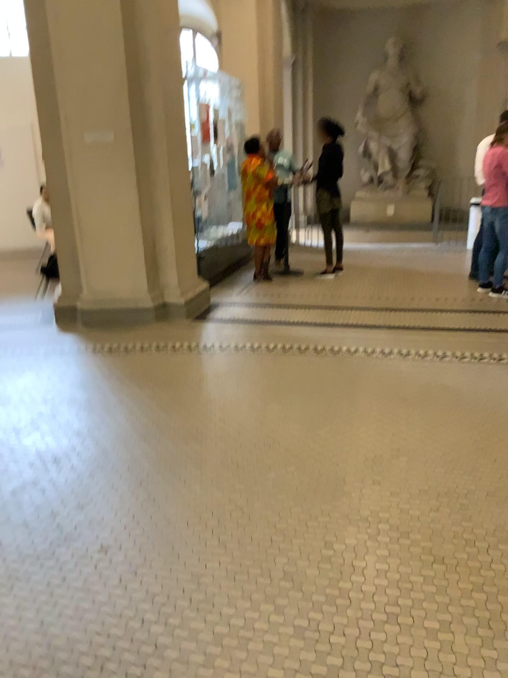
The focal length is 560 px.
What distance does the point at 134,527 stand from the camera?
88.4 inches

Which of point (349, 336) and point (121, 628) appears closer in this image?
point (121, 628)

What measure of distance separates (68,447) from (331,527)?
144cm

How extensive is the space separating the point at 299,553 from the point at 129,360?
7.99ft

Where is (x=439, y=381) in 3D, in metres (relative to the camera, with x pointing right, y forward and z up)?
(1.17, 3.59, -0.28)

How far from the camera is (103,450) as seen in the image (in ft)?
9.37

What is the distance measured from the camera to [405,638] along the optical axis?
1.70 meters

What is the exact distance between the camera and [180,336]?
4.63 m

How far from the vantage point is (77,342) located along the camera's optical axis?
4.64m

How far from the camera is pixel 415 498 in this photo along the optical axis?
93.6 inches

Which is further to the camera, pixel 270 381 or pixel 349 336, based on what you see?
pixel 349 336

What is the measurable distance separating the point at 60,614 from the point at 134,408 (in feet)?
5.23

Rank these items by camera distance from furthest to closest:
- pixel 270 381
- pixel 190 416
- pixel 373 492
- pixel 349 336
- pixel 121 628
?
pixel 349 336 → pixel 270 381 → pixel 190 416 → pixel 373 492 → pixel 121 628

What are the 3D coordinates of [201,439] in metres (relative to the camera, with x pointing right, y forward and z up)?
(-0.28, 2.93, -0.53)

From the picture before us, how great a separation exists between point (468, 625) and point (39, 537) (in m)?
1.58

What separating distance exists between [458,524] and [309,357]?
2.00 meters

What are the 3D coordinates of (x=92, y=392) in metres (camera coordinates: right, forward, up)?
(-1.04, 3.61, -0.35)

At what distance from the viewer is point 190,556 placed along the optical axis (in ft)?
6.81

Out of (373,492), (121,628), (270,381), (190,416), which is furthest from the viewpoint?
(270,381)

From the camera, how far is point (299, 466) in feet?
8.69

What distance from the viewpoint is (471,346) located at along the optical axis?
13.3ft

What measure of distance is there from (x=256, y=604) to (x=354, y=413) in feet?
4.97
